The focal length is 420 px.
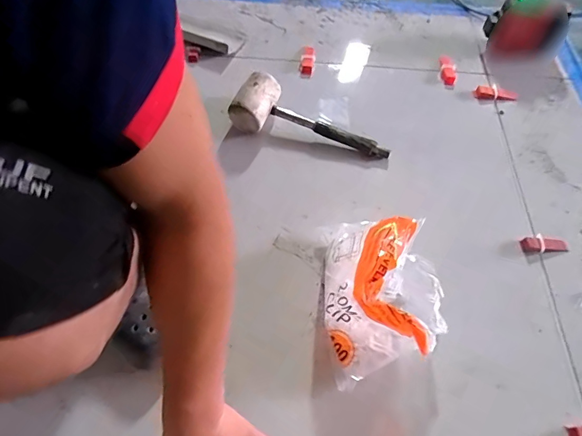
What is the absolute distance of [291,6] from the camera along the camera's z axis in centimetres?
96.1

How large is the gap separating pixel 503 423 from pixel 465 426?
0.150 ft

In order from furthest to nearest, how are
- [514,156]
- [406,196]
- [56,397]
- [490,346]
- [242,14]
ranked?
[242,14]
[514,156]
[406,196]
[490,346]
[56,397]

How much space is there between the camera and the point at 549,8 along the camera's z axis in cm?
84.9

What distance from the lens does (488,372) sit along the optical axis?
54.6 cm

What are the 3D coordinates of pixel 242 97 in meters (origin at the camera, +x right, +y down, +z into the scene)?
(-0.083, -0.206, 0.714)

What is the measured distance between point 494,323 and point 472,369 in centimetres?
8.3

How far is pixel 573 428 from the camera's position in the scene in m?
0.507

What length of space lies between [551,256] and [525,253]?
0.131 feet

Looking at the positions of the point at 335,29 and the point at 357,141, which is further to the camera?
the point at 335,29

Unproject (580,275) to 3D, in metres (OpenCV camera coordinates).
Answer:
(0.441, 0.087, 0.640)

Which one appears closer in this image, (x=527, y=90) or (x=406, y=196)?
(x=406, y=196)

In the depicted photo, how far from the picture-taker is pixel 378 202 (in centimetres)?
69.5

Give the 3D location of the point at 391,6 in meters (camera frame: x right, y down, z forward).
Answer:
(0.238, -0.500, 0.991)

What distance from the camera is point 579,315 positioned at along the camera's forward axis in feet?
1.990

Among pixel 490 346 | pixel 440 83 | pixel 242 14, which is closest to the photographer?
pixel 490 346

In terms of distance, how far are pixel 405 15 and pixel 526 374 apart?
2.615ft

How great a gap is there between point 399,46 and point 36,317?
917 millimetres

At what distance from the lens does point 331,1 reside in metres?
0.973

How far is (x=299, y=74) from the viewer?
2.834ft

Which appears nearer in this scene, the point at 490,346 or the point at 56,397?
the point at 56,397

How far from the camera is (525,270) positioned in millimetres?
641

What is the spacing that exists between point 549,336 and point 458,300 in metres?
0.127
